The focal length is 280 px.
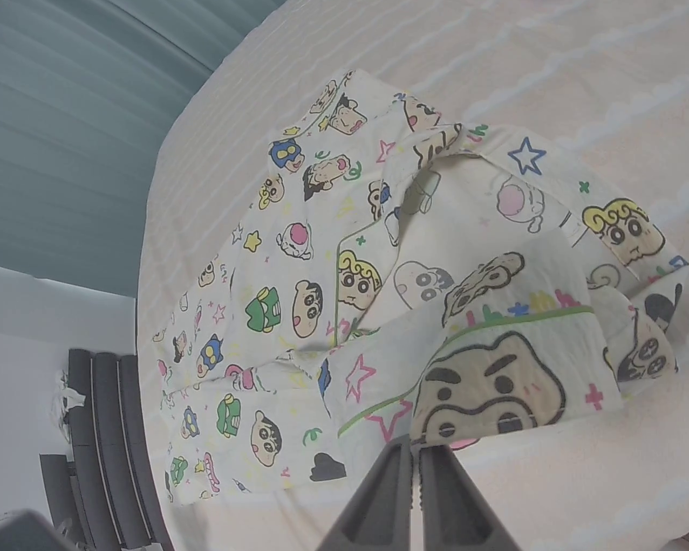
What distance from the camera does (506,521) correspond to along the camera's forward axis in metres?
0.113

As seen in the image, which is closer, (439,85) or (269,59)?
(439,85)

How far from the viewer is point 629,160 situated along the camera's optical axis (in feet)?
0.387

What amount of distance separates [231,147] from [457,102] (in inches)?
16.90

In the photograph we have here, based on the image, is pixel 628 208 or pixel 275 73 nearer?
pixel 628 208

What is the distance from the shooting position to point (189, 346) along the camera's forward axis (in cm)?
39.8

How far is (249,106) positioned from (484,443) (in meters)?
0.647

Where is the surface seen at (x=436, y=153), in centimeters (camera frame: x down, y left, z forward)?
(-8.2, -5.8, 17.1)

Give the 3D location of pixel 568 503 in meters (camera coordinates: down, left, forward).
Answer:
(0.132, -0.121, 0.095)

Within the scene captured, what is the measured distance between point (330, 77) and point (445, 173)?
0.290 meters

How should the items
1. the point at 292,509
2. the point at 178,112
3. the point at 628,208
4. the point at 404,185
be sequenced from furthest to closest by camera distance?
the point at 178,112 > the point at 292,509 > the point at 404,185 > the point at 628,208

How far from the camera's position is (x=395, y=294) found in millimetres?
204

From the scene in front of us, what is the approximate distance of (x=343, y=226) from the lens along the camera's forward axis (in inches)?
9.63

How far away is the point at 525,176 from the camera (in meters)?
0.153

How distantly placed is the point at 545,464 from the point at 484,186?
18.7 cm

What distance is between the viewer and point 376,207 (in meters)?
0.226

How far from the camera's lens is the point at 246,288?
31.3 centimetres

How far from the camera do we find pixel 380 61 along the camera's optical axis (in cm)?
30.4

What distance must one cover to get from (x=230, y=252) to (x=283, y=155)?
14.1 cm

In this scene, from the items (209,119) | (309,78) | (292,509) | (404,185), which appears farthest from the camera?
(209,119)

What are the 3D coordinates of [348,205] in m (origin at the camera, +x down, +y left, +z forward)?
(-0.062, -0.002, 0.248)

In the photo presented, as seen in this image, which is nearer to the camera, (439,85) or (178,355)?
(439,85)

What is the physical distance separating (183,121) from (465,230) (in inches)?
45.96
